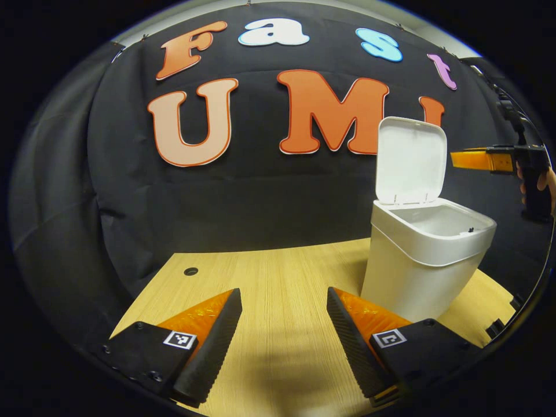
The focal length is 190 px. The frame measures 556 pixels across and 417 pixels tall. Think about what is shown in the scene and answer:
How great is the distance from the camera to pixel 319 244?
0.683 m

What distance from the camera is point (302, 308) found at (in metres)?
0.405

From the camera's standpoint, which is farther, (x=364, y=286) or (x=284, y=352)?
(x=364, y=286)

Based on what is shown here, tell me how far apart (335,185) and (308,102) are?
1.004ft

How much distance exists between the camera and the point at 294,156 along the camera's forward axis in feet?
1.733

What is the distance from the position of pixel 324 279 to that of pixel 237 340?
32.3 cm

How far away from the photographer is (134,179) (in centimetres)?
49.2

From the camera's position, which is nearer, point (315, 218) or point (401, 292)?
point (401, 292)

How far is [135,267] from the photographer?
1.678 ft

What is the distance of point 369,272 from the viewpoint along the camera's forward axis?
355mm

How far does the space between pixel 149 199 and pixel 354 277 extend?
2.473 feet

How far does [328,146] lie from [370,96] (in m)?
0.255

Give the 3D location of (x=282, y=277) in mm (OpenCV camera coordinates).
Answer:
(14, 243, 542)

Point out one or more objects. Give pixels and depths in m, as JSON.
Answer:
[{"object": "bin", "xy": [427, 255], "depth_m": 0.170}, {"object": "desktop", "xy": [271, 277], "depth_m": 0.543}]

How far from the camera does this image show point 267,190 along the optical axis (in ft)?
1.878

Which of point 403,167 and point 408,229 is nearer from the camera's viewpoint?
point 408,229

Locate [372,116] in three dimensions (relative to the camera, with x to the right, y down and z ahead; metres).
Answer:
(0.298, -0.335, 0.467)

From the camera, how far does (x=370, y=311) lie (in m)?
0.089
